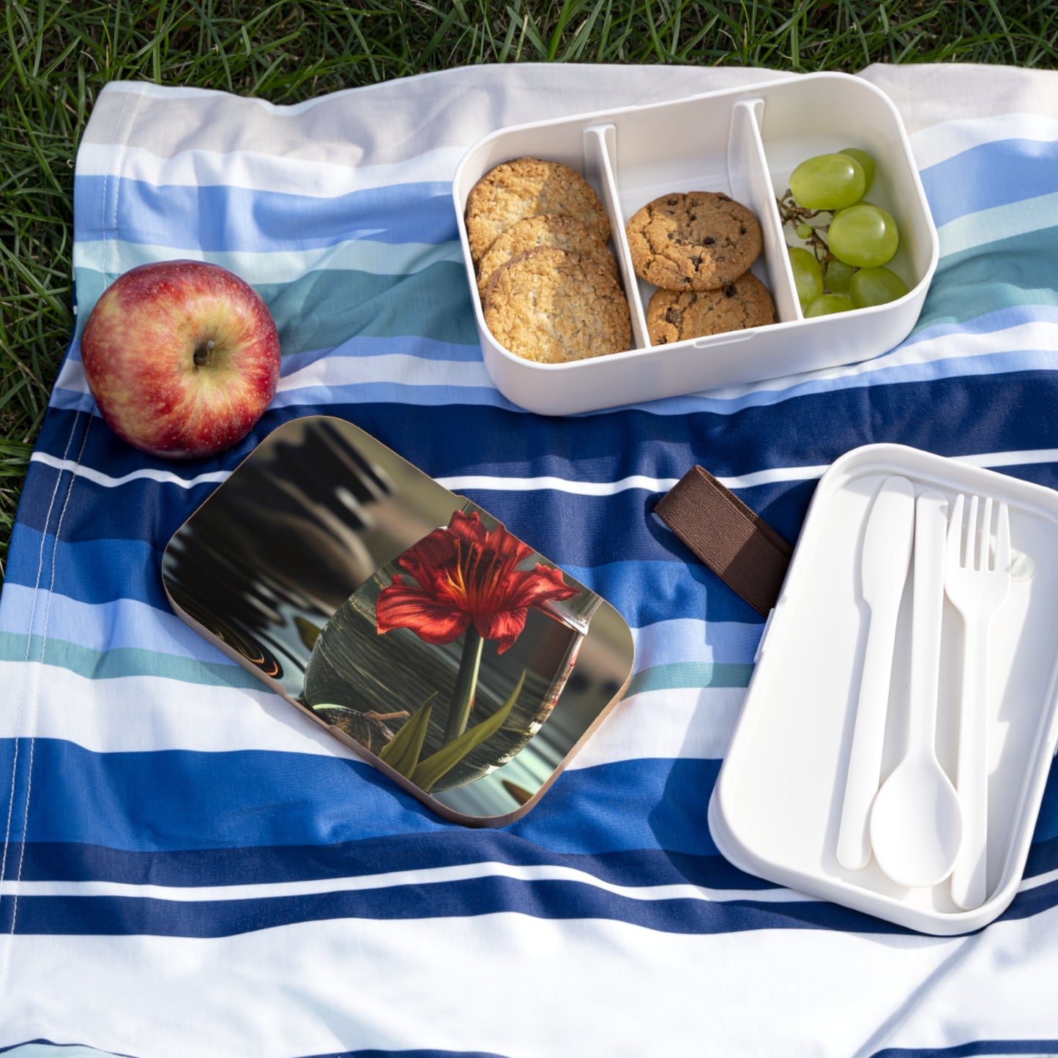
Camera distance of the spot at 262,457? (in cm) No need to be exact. ~65 centimeters
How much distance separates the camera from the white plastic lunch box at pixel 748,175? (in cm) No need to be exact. ~66 centimeters
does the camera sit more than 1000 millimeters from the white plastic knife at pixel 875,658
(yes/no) No
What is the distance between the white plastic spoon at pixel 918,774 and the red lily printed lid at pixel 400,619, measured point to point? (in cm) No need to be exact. ~20 centimeters
